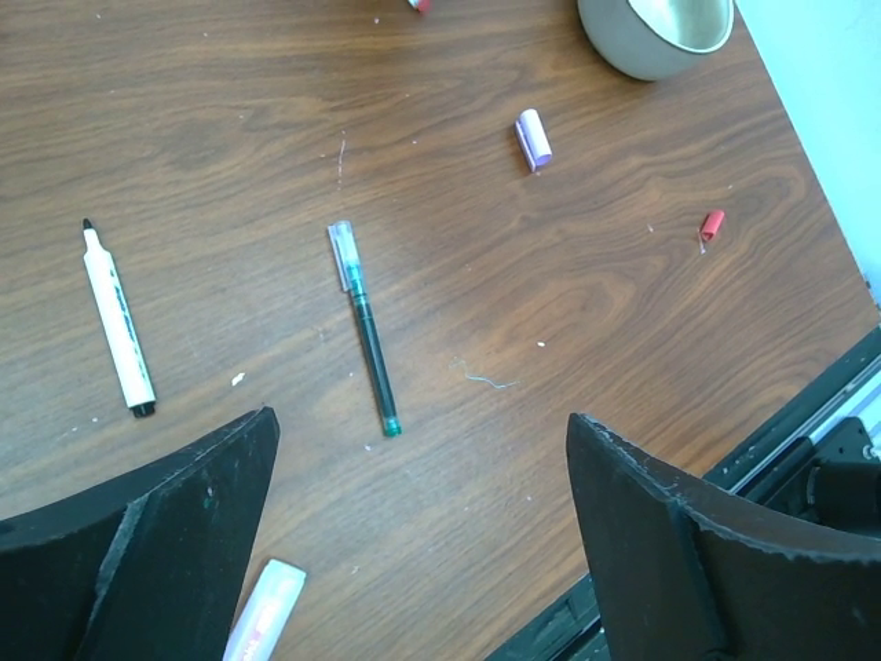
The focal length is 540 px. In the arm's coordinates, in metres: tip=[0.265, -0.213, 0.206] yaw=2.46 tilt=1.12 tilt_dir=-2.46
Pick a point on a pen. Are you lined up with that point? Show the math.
Pen: at (340, 230)
Spot straight below the gripper: (308, 445)
Gap right in the image ≈ 0.011 m
Gap up in the image ≈ 0.137 m
Image right, in the arm's axes = (cos(yaw), sin(yaw)) = (cos(2.46), sin(2.46)) = (-0.777, 0.630)
Image up, in the arm's axes = (-sin(yaw), cos(yaw)) = (-0.630, -0.777)
Move = gap right × image right + gap up × image up = 0.011 × (-0.777, 0.630) + 0.137 × (-0.630, -0.777) = (-0.095, -0.100) m
Goal = tip + move = (0.265, -0.213) + (-0.095, -0.100) = (0.170, -0.313) m
Length of the move = √((-0.095)² + (-0.100)²) = 0.138 m
Lined up (within 0.02 m)? 0.138 ≥ 0.02, so no
